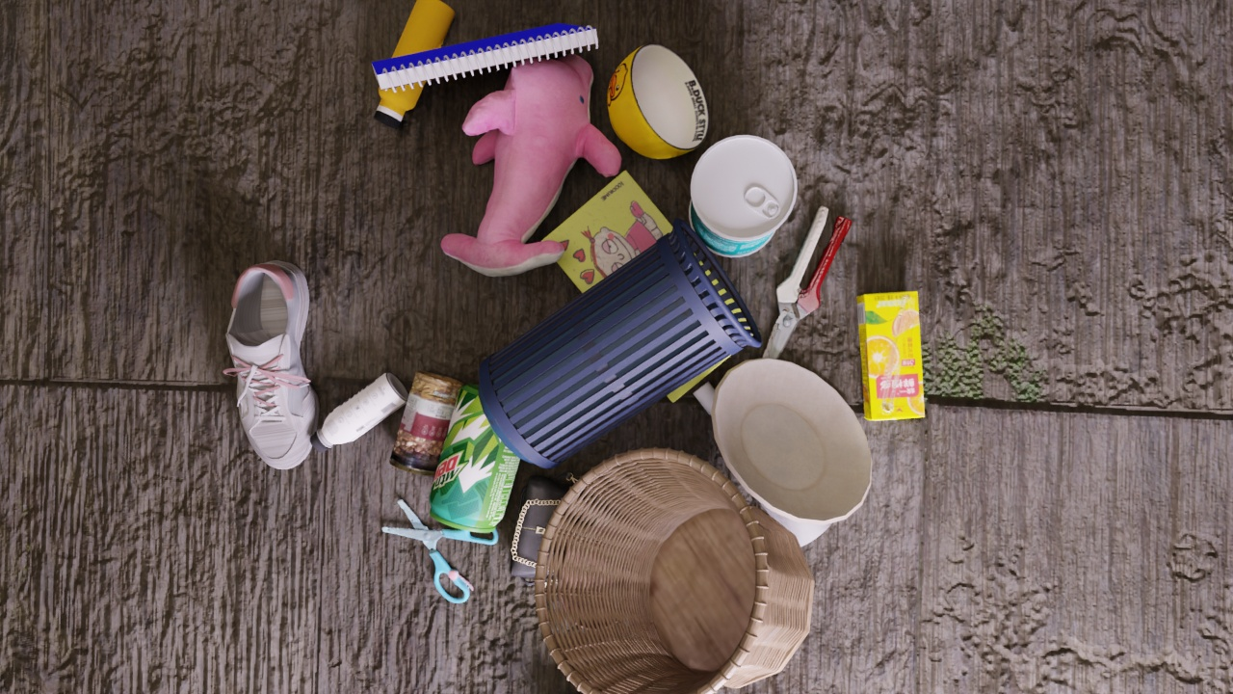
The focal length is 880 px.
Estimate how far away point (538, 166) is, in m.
0.844
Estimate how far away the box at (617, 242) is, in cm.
94.2
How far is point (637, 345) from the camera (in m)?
0.773
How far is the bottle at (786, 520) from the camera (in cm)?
94.5
